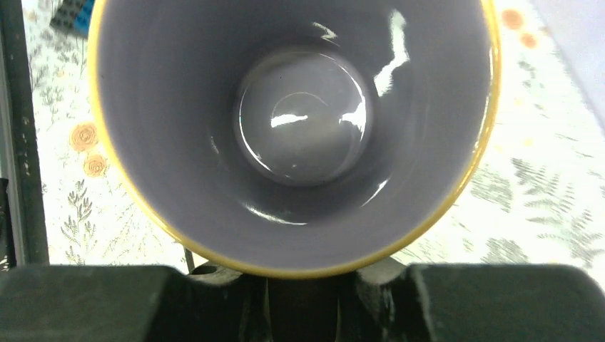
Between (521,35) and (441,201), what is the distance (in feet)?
1.683

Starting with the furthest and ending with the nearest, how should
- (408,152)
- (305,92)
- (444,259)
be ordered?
(444,259), (305,92), (408,152)

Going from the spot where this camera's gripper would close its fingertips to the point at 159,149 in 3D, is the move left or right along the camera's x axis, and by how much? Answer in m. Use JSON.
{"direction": "left", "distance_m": 0.037}

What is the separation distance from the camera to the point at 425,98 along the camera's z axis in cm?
9.3

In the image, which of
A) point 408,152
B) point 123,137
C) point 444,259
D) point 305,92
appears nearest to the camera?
point 123,137

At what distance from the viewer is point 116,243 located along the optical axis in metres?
0.341

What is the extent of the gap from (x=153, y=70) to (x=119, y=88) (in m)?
0.013

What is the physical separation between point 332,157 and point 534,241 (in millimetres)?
371

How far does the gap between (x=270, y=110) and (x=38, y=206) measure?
0.366 meters

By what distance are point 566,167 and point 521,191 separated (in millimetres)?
75

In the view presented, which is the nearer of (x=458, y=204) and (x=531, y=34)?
(x=458, y=204)

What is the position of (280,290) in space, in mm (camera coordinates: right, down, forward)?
(-7, 35, 93)

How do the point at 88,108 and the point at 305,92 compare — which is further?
the point at 88,108

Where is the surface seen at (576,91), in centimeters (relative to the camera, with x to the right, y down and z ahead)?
(38.0, -11.6, 42.7)

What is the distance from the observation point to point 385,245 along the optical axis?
0.073 metres

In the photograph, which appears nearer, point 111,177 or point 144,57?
point 144,57

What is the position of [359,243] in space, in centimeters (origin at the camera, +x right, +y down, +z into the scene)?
(1.4, 1.7, 7.8)

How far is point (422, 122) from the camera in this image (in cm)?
9.3

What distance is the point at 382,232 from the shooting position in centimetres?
7.8

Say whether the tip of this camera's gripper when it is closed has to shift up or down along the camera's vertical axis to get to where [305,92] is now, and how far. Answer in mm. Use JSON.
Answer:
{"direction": "up", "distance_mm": 53}

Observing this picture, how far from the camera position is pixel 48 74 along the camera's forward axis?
38.7 centimetres

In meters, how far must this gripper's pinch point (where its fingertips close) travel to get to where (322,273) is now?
0.079

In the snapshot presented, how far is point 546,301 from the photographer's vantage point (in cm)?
3.1

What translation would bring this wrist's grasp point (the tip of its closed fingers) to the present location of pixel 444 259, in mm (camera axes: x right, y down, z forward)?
(164, 81, 209)

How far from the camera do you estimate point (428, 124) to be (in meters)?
0.090

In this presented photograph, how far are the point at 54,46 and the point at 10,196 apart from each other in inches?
7.78

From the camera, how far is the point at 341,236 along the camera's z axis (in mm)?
84
